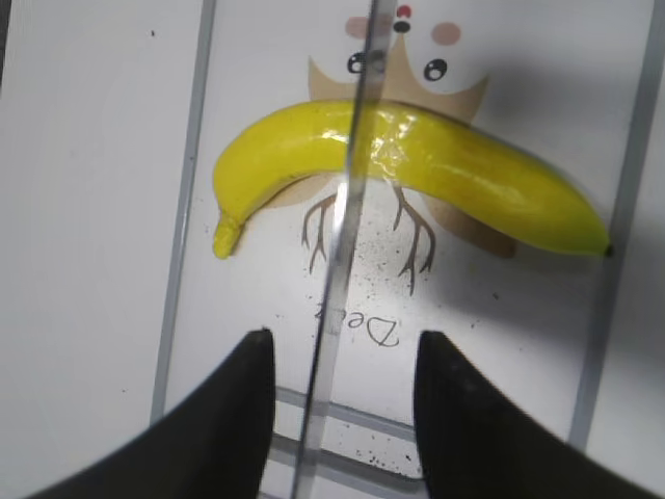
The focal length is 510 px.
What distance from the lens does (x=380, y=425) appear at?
26.6cm

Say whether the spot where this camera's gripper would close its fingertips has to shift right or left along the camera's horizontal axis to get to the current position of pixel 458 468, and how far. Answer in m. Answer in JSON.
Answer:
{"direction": "right", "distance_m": 0.018}

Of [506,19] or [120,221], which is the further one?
[120,221]

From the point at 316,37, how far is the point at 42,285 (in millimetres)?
234

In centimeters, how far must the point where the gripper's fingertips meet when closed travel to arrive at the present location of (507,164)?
12.7

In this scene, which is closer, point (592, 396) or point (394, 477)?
point (592, 396)

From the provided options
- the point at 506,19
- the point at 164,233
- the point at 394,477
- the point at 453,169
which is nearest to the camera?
the point at 453,169

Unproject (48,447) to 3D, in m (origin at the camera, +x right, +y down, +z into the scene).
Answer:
(-0.190, 0.141, 0.340)

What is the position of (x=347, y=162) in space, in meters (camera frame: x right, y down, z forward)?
(0.005, -0.032, 0.225)

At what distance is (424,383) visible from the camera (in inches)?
4.24

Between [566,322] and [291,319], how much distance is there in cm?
13.6

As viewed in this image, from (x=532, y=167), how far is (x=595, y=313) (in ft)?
0.25

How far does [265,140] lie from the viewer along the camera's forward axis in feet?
0.78

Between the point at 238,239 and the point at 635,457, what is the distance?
0.22 m

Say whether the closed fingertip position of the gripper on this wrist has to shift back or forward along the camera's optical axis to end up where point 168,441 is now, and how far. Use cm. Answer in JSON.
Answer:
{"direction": "back", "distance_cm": 4.6}

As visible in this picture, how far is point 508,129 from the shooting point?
236 millimetres

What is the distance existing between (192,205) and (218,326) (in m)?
0.07

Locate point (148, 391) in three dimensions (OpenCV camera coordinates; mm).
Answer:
(-114, 96, 312)

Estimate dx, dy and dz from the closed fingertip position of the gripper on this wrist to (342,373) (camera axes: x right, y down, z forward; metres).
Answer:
(0.001, 0.041, 0.148)

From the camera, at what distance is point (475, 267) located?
0.24 m

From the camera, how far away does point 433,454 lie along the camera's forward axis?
0.335 feet

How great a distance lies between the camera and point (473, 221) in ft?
0.80

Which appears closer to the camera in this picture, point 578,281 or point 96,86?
point 578,281

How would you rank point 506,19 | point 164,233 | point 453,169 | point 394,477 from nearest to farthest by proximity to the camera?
1. point 453,169
2. point 506,19
3. point 394,477
4. point 164,233

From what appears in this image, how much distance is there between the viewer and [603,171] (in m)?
0.23

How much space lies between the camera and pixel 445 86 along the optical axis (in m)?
0.24

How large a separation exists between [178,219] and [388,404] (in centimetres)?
15.4
